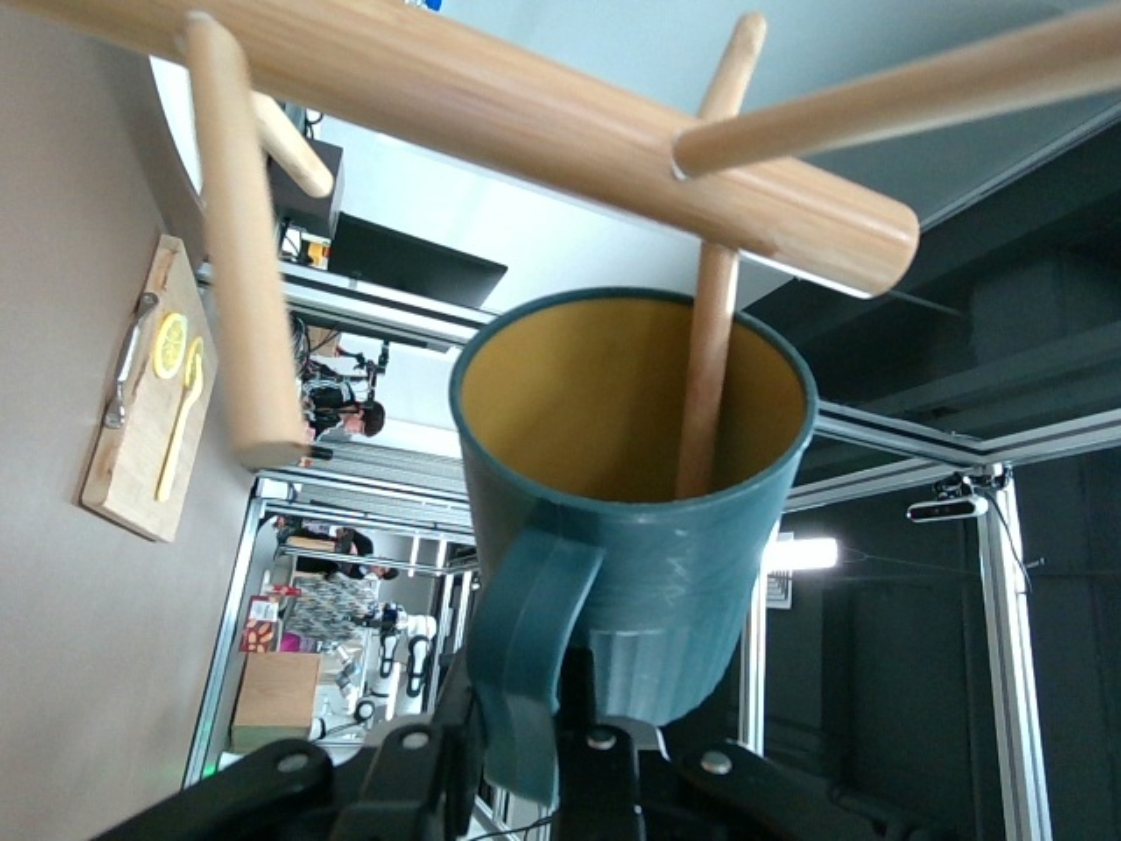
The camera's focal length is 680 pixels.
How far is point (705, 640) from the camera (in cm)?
15.3
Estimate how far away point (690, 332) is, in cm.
18.0
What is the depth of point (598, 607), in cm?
13.9
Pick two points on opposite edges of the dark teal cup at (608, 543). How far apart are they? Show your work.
Actual size: about 6.3 cm
Opposite edges: (478, 552), (770, 532)
Apparent size = sqrt((770 - 478)^2 + (552 - 532)^2) = 293 px
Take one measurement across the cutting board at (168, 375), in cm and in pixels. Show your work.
Actual size: about 24.0 cm
Opposite edges: (125, 526), (195, 285)
Apparent size = sqrt((195 - 125)^2 + (526 - 285)^2) = 251 px
